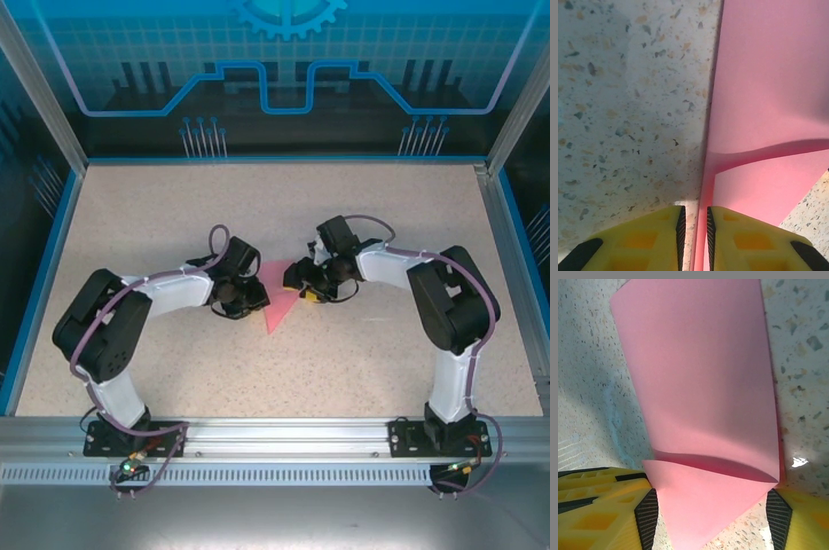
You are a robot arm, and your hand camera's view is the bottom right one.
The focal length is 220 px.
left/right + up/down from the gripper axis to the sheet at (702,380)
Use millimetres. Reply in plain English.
Aiming the tool tip at the sheet at (702,380) without moving forward requires 5mm left and 42mm up.
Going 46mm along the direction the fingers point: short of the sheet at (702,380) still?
nope
